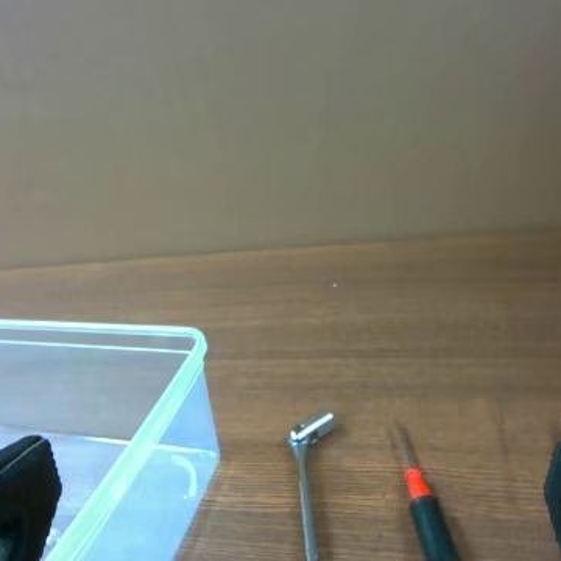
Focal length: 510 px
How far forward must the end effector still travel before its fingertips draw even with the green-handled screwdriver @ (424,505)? about 0.13 m
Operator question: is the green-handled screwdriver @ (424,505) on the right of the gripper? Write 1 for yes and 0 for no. 1
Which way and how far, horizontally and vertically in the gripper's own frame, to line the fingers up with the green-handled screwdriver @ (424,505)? 0.07 m right / 0.16 m down
